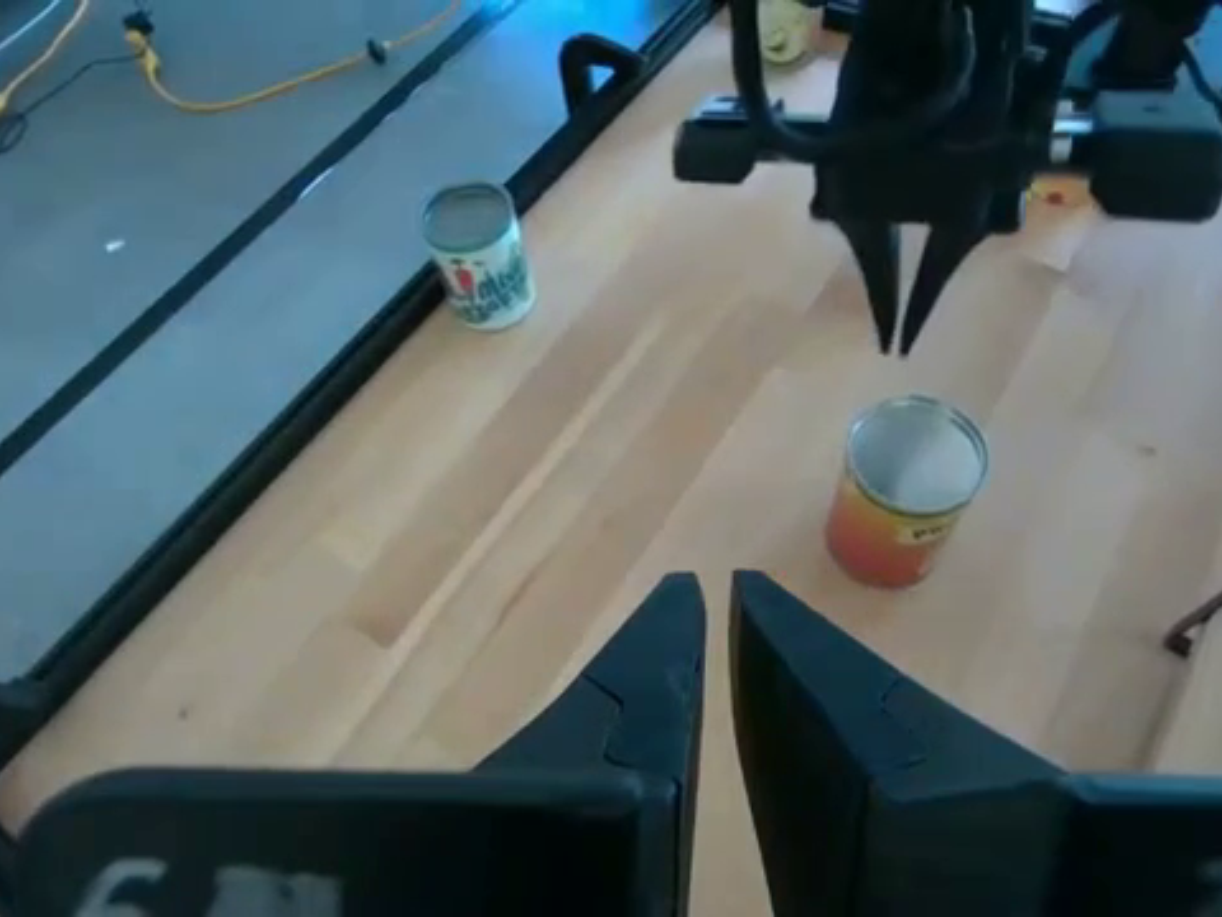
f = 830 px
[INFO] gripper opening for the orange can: 5.9 cm
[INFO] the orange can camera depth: 41.0 cm
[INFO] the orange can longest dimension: 10.7 cm
